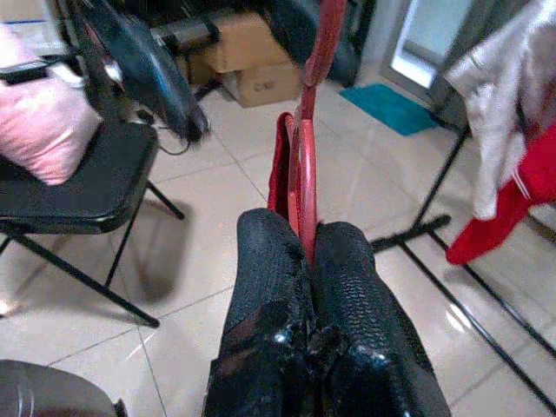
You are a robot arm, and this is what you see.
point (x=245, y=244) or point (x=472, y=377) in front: point (x=245, y=244)
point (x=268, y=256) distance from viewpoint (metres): 0.07
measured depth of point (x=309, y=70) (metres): 0.08
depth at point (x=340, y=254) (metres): 0.07
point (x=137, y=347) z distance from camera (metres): 0.92
